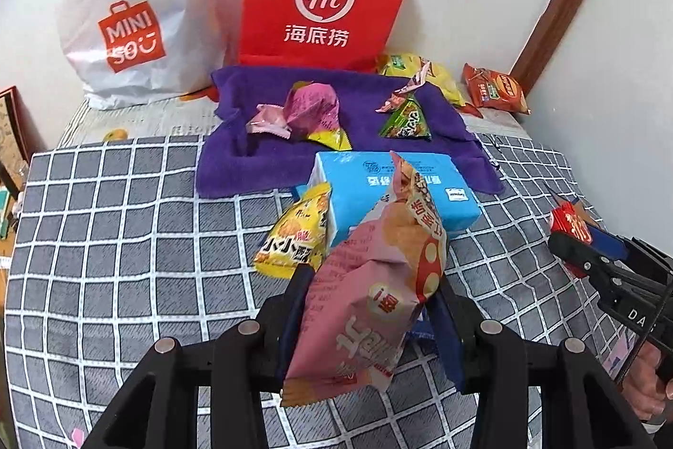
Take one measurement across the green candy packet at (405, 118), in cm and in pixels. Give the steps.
Actual size ≈ 5.7 cm
Endpoints: (404, 137), (407, 96)
Size in the image = √((407 − 404)² + (137 − 96)²) = 41 px
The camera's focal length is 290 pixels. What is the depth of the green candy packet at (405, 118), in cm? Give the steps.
Distance from the camera = focal length × actual size ÷ size in the image = 290 × 5.7 ÷ 41 = 40.3 cm
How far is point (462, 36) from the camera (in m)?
0.575
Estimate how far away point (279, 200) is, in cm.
28.6
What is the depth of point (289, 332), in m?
0.076
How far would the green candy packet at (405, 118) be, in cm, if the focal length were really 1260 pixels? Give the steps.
Distance from the camera = focal length × actual size ÷ size in the image = 1260 × 5.7 ÷ 41 = 175.2 cm
